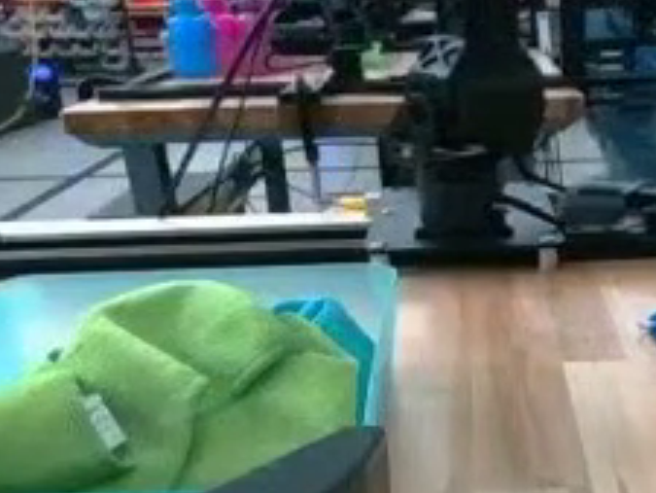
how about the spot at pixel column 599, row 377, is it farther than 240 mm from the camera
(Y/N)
Y
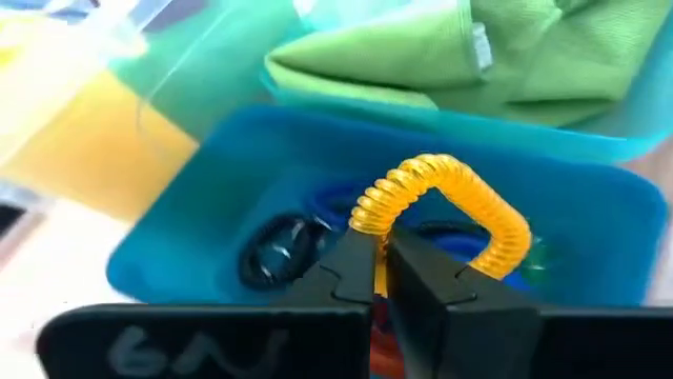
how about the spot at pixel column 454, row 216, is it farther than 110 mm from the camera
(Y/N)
Y
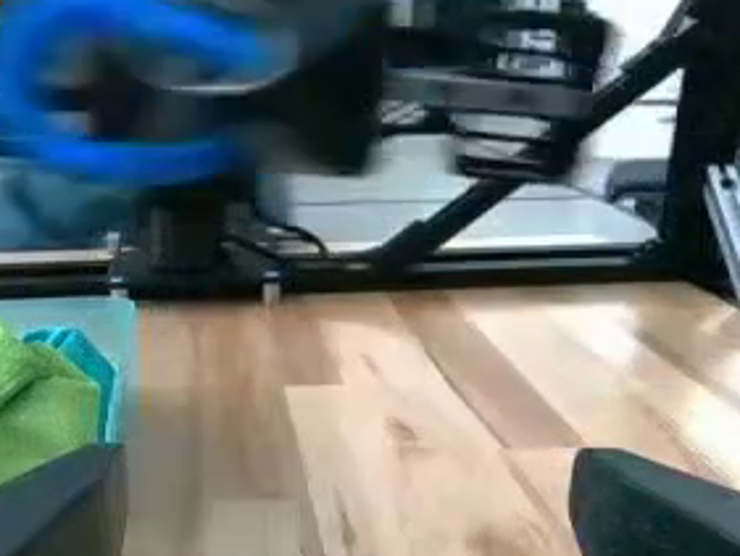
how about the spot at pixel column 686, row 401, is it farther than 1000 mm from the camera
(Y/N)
N
